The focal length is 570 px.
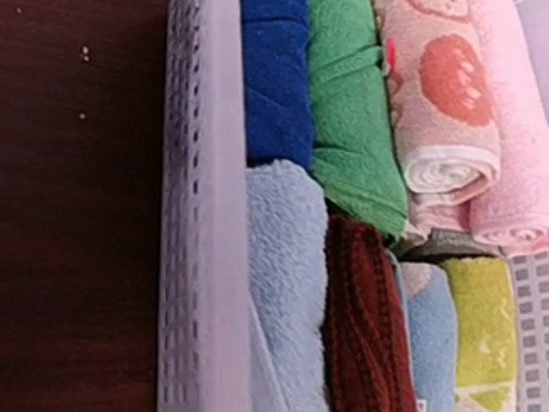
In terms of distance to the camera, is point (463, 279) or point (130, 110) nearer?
point (130, 110)

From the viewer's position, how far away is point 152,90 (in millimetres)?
287

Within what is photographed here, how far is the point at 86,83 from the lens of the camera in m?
0.26

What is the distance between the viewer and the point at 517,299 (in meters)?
0.33

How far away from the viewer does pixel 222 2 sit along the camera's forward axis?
0.603ft

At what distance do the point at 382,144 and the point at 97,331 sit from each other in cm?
15.5

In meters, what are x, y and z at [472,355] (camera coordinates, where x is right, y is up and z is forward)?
(0.110, -0.081, 0.296)

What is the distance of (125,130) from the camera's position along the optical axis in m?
0.27

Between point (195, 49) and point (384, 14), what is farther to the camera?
point (384, 14)

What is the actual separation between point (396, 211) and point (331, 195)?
0.04 m

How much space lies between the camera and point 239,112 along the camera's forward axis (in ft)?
0.57

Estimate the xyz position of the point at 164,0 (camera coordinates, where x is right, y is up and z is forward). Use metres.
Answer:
(-0.061, 0.118, 0.311)

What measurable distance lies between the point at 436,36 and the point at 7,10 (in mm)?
211

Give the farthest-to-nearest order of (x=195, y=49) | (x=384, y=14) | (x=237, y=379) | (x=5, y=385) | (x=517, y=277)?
(x=517, y=277) > (x=384, y=14) > (x=195, y=49) > (x=5, y=385) > (x=237, y=379)

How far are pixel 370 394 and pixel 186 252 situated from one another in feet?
0.29

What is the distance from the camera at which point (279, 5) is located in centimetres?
26.4

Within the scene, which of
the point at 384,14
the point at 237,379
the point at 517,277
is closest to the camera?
the point at 237,379

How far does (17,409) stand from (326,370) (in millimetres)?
122

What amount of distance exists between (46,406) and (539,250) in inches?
11.17

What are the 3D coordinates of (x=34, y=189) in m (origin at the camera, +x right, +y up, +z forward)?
(-0.102, 0.007, 0.229)

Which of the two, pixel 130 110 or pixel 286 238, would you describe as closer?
pixel 286 238

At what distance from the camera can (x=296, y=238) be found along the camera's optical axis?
213 mm

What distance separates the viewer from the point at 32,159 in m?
0.23
